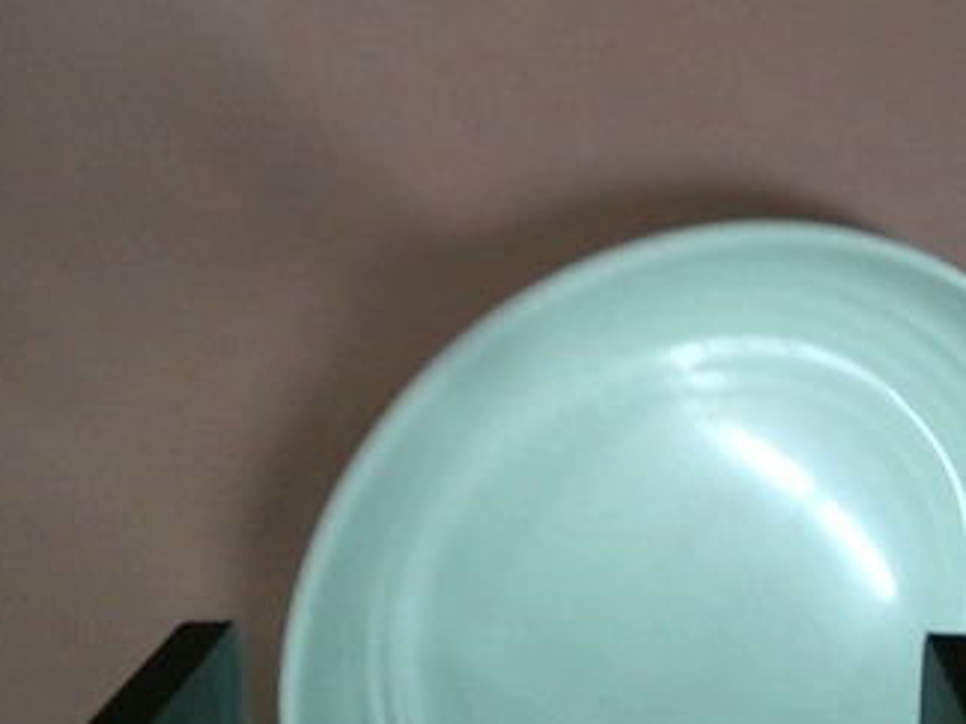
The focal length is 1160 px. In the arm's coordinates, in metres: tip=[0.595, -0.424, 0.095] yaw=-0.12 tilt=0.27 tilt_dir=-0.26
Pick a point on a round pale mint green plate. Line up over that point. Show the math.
Round pale mint green plate: at (651, 543)
Going straight down, the gripper lands at: (496, 486)
Error right in the picture ~ 0.036 m
Error up in the picture ~ -0.019 m
Picture right, in the arm's axes = (cos(yaw), sin(yaw)) = (cos(-0.12), sin(-0.12)) = (0.993, -0.120)
Picture up, in the arm's axes = (-sin(yaw), cos(yaw)) = (0.120, 0.993)
Move = error right * picture right + error up * picture up = 0.036 * (0.993, -0.120) + (-0.019) * (0.120, 0.993) = (0.033, -0.023) m
New position = tip + move = (0.595, -0.424) + (0.033, -0.023) = (0.628, -0.447) m
Length of the move = sqrt(0.033**2 + (-0.023)**2) = 0.040 m
Already lined up (within 0.02 m)? 0.040 >= 0.02, so no
